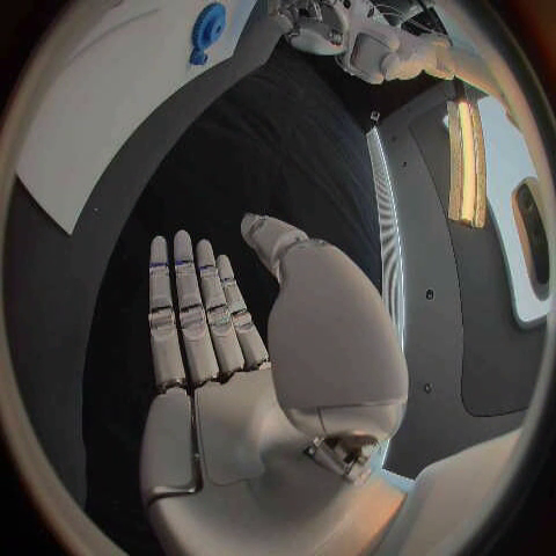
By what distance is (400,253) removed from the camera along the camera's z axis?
1193mm

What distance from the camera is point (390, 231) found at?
4.154 ft

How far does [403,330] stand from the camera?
1.03 m

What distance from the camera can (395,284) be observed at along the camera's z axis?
1.13 m

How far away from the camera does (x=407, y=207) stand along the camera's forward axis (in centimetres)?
116.5

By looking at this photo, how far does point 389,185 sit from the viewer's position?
1367 mm

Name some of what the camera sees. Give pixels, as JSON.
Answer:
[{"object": "white task board", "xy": [93, 116]}, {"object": "knob", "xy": [209, 22]}]

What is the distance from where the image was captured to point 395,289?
1.12 m
